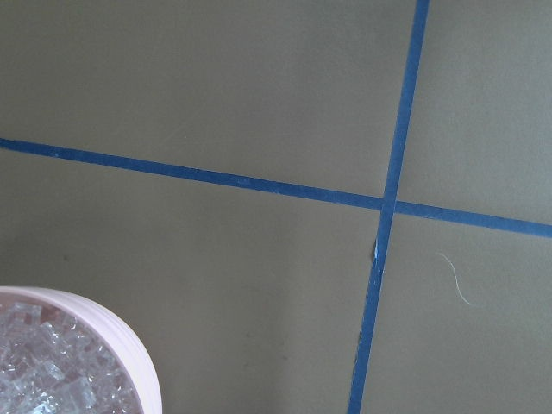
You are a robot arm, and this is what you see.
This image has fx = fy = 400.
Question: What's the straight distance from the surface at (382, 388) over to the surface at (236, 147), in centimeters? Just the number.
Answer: 23.4

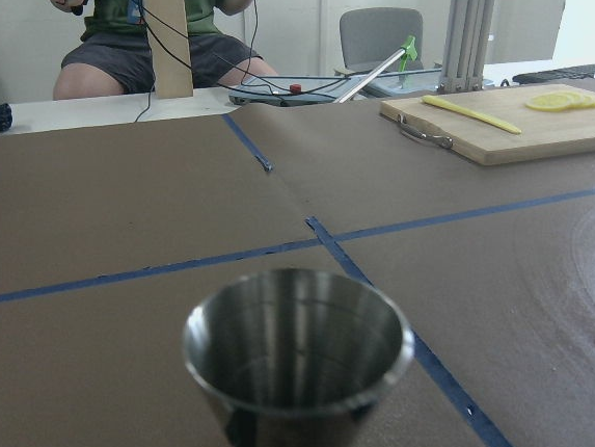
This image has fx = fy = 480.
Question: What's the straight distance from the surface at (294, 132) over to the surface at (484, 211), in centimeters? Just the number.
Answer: 28.2

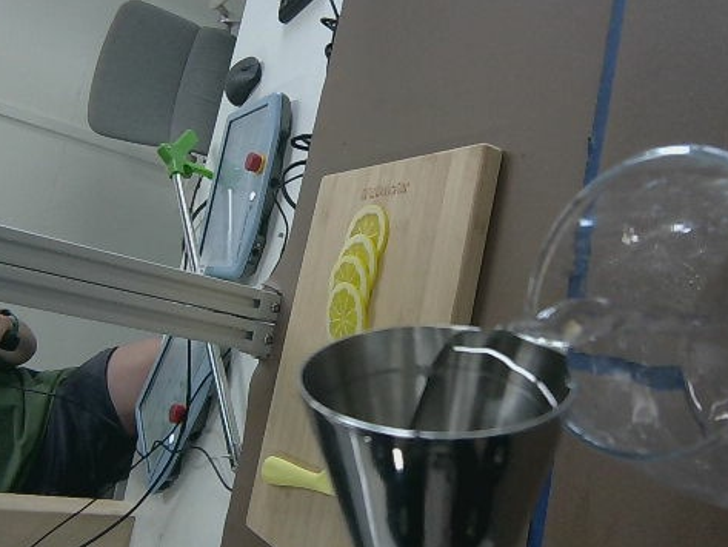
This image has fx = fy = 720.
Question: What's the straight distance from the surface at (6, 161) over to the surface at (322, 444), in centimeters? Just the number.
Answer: 252.0

